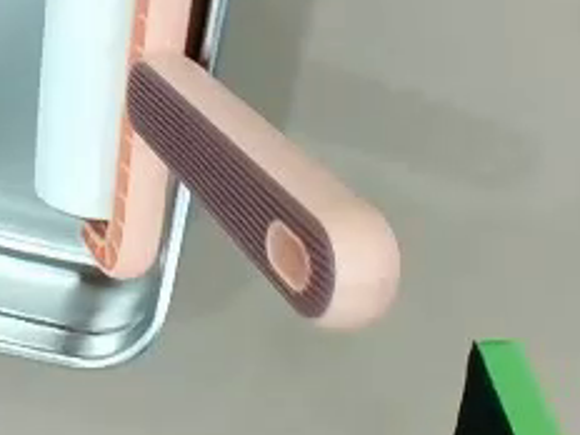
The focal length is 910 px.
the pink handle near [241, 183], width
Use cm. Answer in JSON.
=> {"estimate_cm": 2.5}
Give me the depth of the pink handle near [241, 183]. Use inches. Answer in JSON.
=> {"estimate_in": 7.6}
